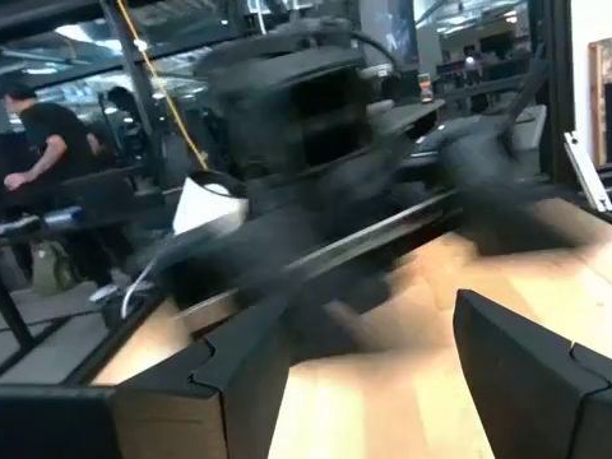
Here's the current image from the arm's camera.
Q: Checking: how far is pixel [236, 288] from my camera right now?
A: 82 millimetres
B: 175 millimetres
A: B
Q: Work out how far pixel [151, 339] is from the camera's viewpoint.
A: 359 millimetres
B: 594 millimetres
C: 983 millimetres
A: B
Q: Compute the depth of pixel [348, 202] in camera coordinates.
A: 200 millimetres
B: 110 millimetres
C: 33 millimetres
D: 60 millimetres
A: A
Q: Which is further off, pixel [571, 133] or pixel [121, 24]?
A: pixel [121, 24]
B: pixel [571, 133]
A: A
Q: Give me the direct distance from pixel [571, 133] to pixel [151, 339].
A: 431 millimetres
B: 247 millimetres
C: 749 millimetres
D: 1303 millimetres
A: C
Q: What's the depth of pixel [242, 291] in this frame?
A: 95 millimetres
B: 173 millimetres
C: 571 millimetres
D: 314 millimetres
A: B
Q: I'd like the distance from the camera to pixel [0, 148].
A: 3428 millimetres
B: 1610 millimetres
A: A
